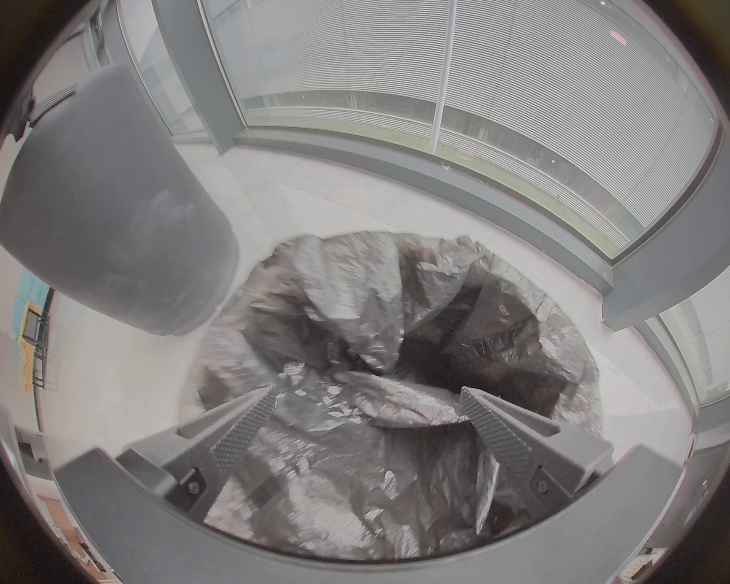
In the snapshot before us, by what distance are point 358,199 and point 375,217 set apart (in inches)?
2.95

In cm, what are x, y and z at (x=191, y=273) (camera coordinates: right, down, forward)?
(-28.3, -3.2, 25.5)

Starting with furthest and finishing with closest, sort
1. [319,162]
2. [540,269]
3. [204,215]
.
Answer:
[319,162], [540,269], [204,215]

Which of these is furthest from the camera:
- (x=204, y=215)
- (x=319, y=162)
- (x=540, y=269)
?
(x=319, y=162)

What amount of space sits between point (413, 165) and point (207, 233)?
468mm

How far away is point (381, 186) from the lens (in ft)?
1.510

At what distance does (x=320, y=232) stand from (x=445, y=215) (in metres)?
0.286

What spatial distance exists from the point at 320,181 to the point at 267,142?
36.2 centimetres

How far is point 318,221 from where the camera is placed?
1.383 feet

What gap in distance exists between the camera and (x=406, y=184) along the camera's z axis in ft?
1.511

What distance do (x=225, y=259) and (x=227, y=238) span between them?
0.045 meters

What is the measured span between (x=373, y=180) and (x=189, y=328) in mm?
542

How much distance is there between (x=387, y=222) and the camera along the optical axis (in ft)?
1.356

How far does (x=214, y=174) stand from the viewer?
1.888ft

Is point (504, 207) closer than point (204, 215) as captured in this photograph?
No

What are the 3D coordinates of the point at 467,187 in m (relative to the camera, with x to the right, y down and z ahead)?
(0.236, -0.245, 0.391)

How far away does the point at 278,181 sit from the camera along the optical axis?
0.501 m

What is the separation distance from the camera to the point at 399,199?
44.1cm

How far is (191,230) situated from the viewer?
0.776 feet

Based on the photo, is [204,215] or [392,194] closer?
[204,215]

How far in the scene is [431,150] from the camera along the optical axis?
417mm

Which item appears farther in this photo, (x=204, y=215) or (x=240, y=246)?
(x=240, y=246)

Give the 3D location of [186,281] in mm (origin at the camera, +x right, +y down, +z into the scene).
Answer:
(-289, -20, 250)
